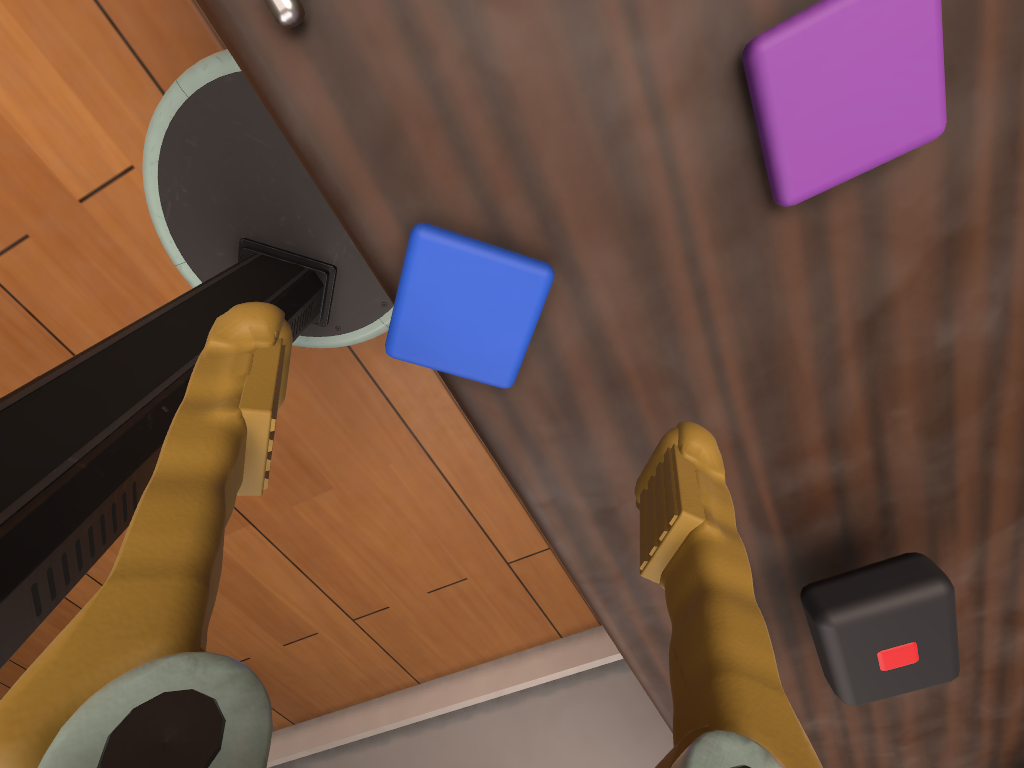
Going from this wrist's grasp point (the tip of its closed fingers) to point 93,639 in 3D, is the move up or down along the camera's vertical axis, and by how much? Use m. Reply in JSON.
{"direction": "down", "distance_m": 0.020}

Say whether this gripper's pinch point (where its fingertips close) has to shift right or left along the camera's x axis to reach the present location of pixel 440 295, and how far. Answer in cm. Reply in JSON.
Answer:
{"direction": "left", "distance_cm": 2.1}

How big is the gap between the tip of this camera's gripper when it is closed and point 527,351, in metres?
0.09

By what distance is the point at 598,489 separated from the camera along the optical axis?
0.27 m

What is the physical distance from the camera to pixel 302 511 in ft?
4.08

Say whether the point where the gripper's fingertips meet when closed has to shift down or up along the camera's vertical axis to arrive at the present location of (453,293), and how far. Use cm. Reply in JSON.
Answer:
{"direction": "up", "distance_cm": 4.4}

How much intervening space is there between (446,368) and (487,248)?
0.181ft

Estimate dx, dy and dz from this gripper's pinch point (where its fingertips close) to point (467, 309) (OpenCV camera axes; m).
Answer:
(-0.010, -0.038, 0.065)

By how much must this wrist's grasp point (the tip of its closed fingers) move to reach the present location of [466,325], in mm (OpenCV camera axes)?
(-11, -32, 68)

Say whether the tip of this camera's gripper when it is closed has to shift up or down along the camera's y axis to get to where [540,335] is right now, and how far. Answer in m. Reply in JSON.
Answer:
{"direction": "up", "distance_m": 0.029}

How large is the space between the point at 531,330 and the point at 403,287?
55 millimetres

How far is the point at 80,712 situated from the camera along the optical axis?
0.146ft

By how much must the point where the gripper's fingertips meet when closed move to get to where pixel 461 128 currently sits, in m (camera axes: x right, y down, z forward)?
(-0.010, -0.101, 0.043)

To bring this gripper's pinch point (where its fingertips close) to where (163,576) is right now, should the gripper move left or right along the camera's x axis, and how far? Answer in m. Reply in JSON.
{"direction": "left", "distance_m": 0.034}

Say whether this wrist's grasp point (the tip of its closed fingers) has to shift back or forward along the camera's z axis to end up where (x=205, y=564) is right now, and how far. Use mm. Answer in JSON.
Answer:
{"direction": "back", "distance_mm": 71}

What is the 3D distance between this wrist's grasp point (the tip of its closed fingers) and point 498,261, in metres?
0.08

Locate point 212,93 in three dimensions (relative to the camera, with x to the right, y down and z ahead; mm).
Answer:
(-387, -376, 629)

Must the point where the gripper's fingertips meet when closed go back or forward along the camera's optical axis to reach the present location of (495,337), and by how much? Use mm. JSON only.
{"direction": "forward", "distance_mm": 71}

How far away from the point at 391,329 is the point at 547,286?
6.8cm

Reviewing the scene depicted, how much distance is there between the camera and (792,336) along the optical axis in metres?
0.22
